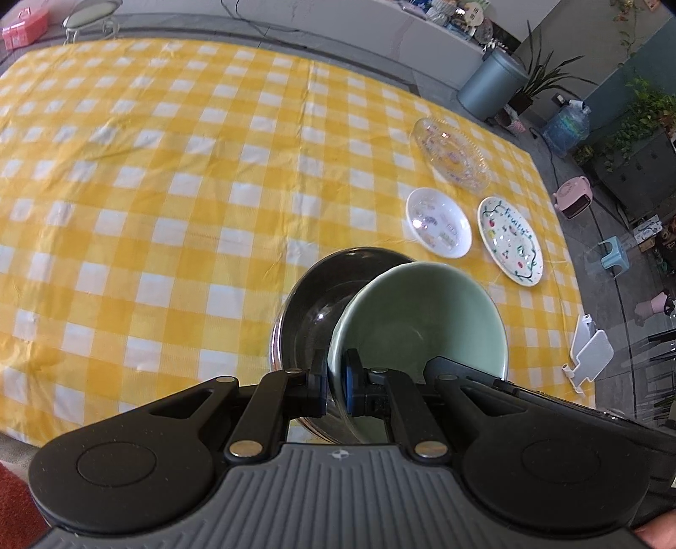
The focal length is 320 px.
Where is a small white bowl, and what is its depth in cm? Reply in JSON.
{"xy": [440, 228], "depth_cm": 36.5}
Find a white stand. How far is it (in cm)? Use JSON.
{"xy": [590, 355], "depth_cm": 35.9}
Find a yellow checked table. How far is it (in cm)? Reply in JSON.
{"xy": [169, 211], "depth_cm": 25.5}
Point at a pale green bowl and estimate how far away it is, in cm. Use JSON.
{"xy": [423, 321], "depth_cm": 17.6}
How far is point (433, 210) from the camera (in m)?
0.37
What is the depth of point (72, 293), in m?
0.20
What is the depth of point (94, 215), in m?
0.22
